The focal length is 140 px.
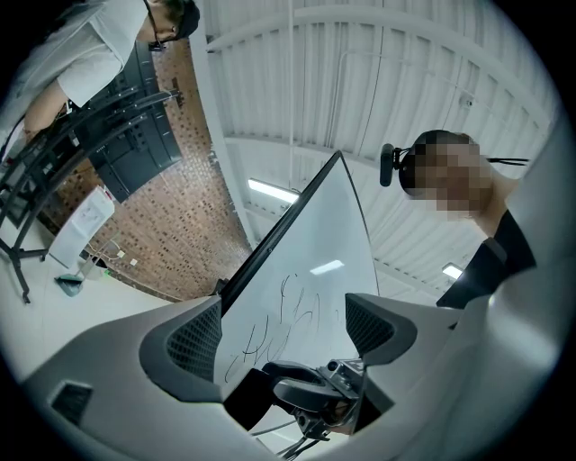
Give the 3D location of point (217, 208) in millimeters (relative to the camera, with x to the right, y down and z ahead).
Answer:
(-1344, -410, 2500)

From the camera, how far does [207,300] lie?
2.81 inches

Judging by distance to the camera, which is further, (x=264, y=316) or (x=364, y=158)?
(x=364, y=158)

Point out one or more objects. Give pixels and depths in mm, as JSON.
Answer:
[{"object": "scribbled whiteboard", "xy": [306, 261], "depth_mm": 273}]

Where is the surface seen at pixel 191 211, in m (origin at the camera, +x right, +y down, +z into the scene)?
(-1.643, -0.315, 2.083)

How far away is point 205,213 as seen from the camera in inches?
91.86

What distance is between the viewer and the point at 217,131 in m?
1.840

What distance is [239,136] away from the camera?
1.950m

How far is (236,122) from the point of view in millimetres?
1876

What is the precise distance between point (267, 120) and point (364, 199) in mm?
1804

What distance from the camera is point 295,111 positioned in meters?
1.457

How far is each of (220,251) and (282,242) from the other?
313.6 cm

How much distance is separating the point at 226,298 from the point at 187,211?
2.497 m

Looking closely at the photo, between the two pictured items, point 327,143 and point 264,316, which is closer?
point 264,316

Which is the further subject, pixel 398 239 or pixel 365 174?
pixel 398 239

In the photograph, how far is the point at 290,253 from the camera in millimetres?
240

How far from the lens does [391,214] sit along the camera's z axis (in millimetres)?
1658

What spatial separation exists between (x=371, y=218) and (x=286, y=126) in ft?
6.010
